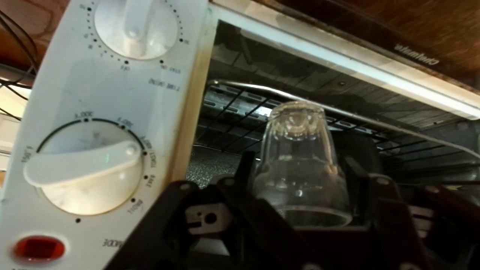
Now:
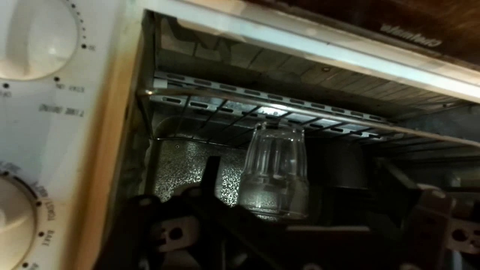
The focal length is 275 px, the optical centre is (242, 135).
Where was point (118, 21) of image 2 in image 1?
[203, 25]
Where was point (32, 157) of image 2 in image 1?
[141, 117]
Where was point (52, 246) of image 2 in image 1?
[153, 188]
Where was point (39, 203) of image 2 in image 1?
[145, 153]
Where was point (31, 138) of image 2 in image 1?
[142, 103]
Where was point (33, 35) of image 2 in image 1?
[152, 27]
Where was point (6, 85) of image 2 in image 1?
[126, 62]
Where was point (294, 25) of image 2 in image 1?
[328, 41]
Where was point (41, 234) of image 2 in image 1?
[145, 177]
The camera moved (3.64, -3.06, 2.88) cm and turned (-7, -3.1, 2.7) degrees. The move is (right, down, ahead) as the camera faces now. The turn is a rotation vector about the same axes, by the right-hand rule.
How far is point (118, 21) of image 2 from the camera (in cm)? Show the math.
Same point in image 1: (203, 25)
Lens distortion: small
With the camera's turn undone = (203, 25) rotated by (7, 3.1, -2.7) degrees = (210, -13)
Disparity in x = 210 - 118 = 92 px
Pixels from centre = 210 - 242 = -32 px
Depth = (focal length * move right - pixels from centre * move ahead) / disparity = (275 * 3.64 - (-32) * 2.88) / 92 = (1001 - (-92.16)) / 92 = 1093.16 / 92 = 11.9 cm
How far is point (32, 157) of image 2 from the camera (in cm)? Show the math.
Same point in image 1: (141, 117)
Lens distortion: small
With the camera's turn undone = (141, 117) rotated by (7, 3.1, -2.7) degrees = (155, 88)
Disparity in x = 155 - 32 = 123 px
Pixels from centre = 155 - 242 = -87 px
Depth = (focal length * move right - pixels from centre * move ahead) / disparity = (275 * 3.64 - (-87) * 2.88) / 123 = (1001 - (-250.56)) / 123 = 1251.56 / 123 = 10.2 cm
